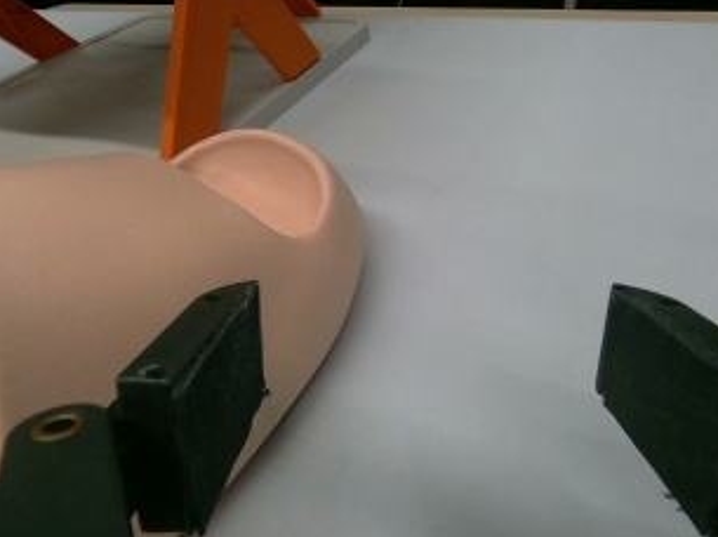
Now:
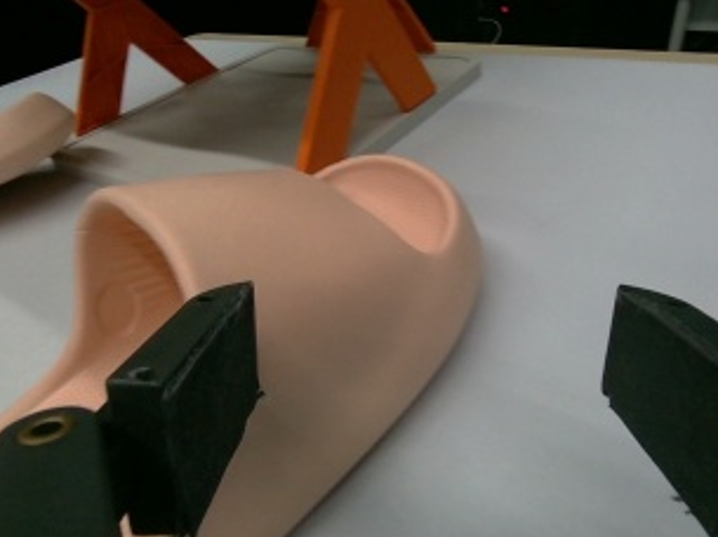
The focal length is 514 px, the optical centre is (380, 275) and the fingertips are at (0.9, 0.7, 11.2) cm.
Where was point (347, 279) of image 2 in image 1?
[191, 277]
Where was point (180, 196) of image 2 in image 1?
out of view
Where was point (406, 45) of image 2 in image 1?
[281, 10]
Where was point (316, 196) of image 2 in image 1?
[158, 185]
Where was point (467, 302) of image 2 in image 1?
[348, 285]
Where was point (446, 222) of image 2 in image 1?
[319, 200]
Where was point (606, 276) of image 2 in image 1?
[502, 240]
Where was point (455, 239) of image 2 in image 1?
[329, 218]
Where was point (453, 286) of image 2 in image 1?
[329, 270]
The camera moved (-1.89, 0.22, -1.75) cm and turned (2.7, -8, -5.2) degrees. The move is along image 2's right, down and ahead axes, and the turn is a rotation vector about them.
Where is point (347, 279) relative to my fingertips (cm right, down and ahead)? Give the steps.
Same point in image 1: (191, 277)
Lens distortion: small
Without the rotation = (191, 277) rotated by (-2.7, 8, 5.2) degrees = (268, 287)
Disparity in x = 268 - 347 = -79 px
Pixels from centre = 268 - 380 = -112 px
Depth = (focal length · move right - pixels from centre · move ahead) / disparity = (514 · (-1.89) - (-112) · (-1.75)) / (-79) = (-971.46 - 196) / (-79) = -1167.46 / (-79) = 14.8 cm
Right of the camera = (x - centre x) · depth / focal length = (347 - 380) · 14.8 / 514 = -1.0 cm
Down from the camera = (y - centre y) · depth / focal length = (279 - 275) · 14.8 / 514 = 0.1 cm
From the fingertips = (right, down, depth) - fingertips = (-1.0, 0.1, 14.8) - (0.9, 0.7, 11.2) = (-1.9, -0.6, 3.6) cm
Between the fingers? no
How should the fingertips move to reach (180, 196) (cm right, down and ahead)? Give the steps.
Same point in image 1: out of view, so can't triangulate
Estimated depth ≈ 14.1 cm
Right of the camera = (x - centre x) · depth / focal length = (180 - 380) · 14.1 / 514 = -5.5 cm
Down from the camera = (y - centre y) · depth / focal length = (196 - 275) · 14.1 / 514 = -2.2 cm
From the fingertips = (right, down, depth) - fingertips = (-5.5, -2.2, 14.1) - (0.9, 0.7, 11.2) = (-6.4, -2.9, 2.9) cm
Between the fingers? no
